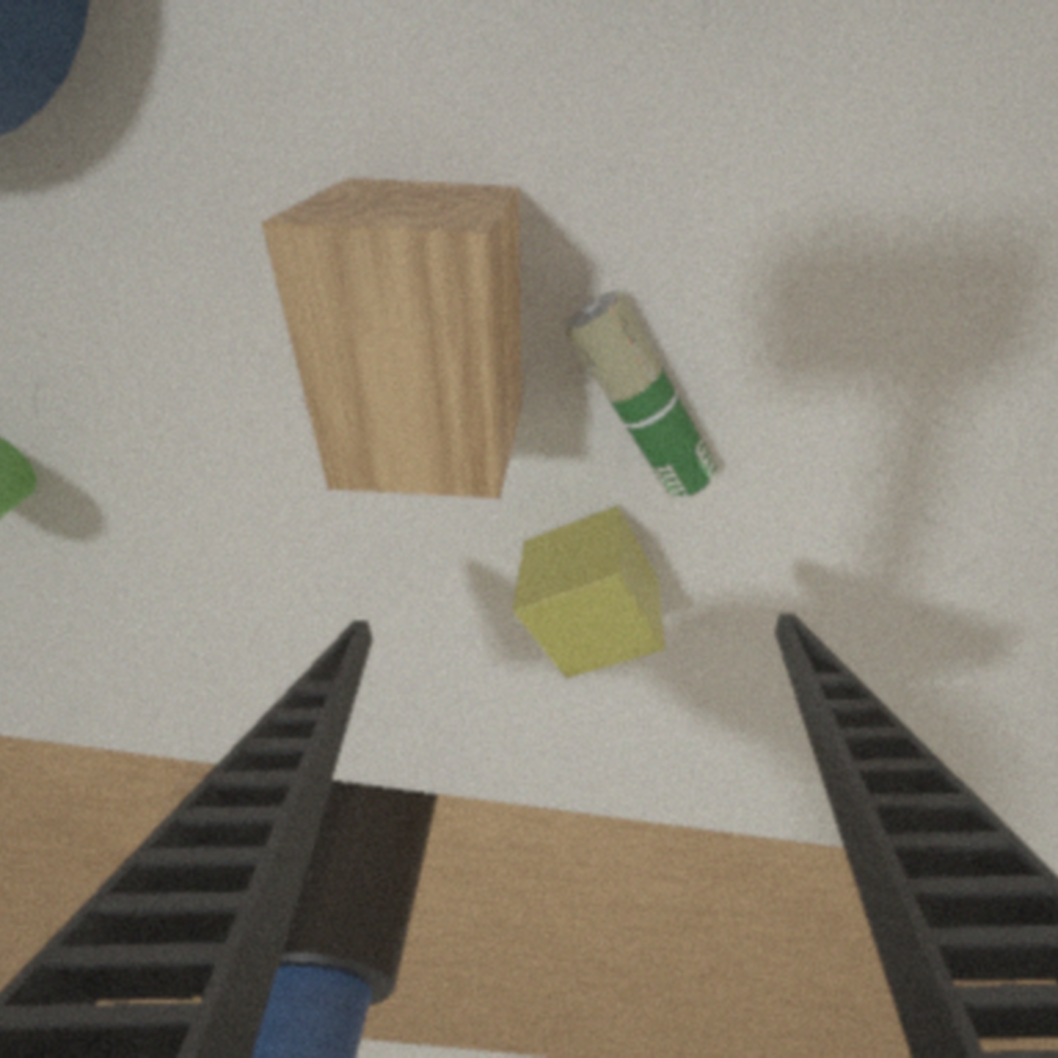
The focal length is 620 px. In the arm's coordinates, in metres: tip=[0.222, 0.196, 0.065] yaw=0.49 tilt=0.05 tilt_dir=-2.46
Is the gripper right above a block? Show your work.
Block: pixel (590, 593)
Where the gripper would land: (575, 598)
Gap right in the image ≈ 0.003 m
Gap up in the image ≈ 0.002 m
Image right, in the arm's axes = (cos(yaw), sin(yaw)) = (cos(0.49), sin(0.49)) = (0.882, 0.471)
Image up, in the arm's axes = (-sin(yaw), cos(yaw)) = (-0.471, 0.882)
Move = gap right × image right + gap up × image up = 0.003 × (0.882, 0.471) + 0.002 × (-0.471, 0.882) = (0.002, 0.003) m
Goal = tip + move = (0.222, 0.196) + (0.002, 0.003) = (0.224, 0.199) m
Distance to move = √(0.002² + 0.003²) = 0.004 m
Lined up (within 0.02 m)? 0.004 < 0.02, so yes
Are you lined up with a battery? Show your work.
Battery: pixel (640, 395)
Where the gripper would land: (575, 598)
Gap right in the image ≈ 0.014 m
Gap up in the image ≈ 0.047 m
Image right, in the arm's axes = (cos(yaw), sin(yaw)) = (cos(0.49), sin(0.49)) = (0.882, 0.471)
Image up, in the arm's axes = (-sin(yaw), cos(yaw)) = (-0.471, 0.882)
Move = gap right × image right + gap up × image up = 0.014 × (0.882, 0.471) + 0.047 × (-0.471, 0.882) = (-0.010, 0.048) m
Goal = tip + move = (0.222, 0.196) + (-0.010, 0.048) = (0.212, 0.244) m
Distance to move = √((-0.010)² + 0.048²) = 0.049 m
Lined up (within 0.02 m)? 0.049 ≥ 0.02, so no
